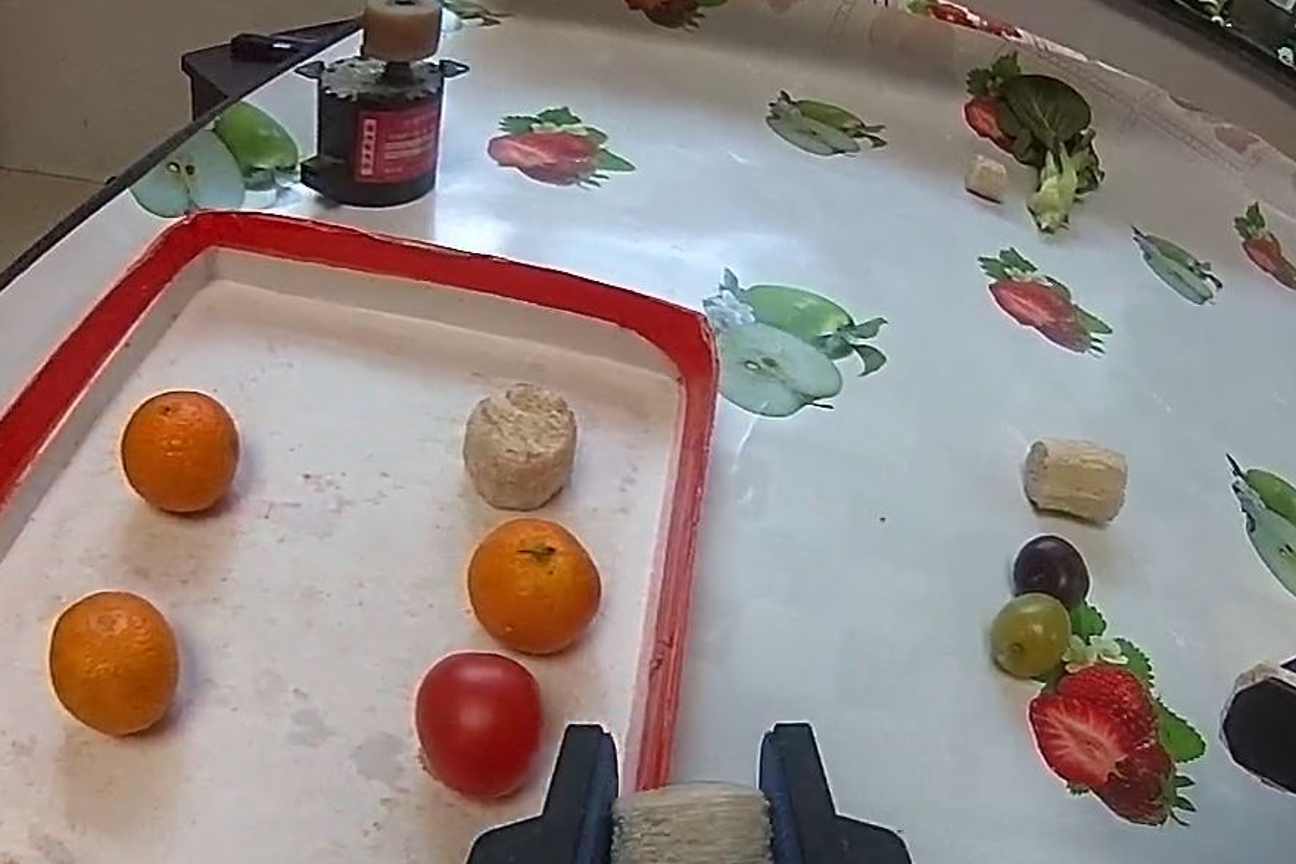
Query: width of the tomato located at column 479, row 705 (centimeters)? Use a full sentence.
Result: Measured across, the tomato located at column 479, row 705 comes to 2.9cm.
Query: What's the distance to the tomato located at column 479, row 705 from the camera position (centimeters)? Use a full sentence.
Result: The camera sees the tomato located at column 479, row 705 at a depth of 19.9cm.
